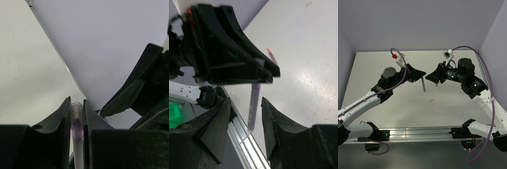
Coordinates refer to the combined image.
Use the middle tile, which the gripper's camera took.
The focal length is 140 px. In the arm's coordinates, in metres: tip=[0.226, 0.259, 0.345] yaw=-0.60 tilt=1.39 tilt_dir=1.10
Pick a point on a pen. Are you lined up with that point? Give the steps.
Pen: at (253, 105)
Going straight down, the gripper lands at: (318, 134)
Gap right in the image ~ -0.018 m
Gap up in the image ~ 0.008 m
Image right, in the arm's axes = (cos(yaw), sin(yaw)) = (cos(-0.60), sin(-0.60)) = (0.825, -0.565)
Image up, in the arm's axes = (-sin(yaw), cos(yaw)) = (0.565, 0.825)
Move = gap right * image right + gap up * image up = -0.018 * (0.825, -0.565) + 0.008 * (0.565, 0.825) = (-0.010, 0.017) m
New position = tip + move = (0.226, 0.259) + (-0.010, 0.017) = (0.216, 0.276) m
Length of the move = sqrt((-0.010)**2 + 0.017**2) = 0.01972 m
Lined up (within 0.02 m)? 0.01972 < 0.02, so yes
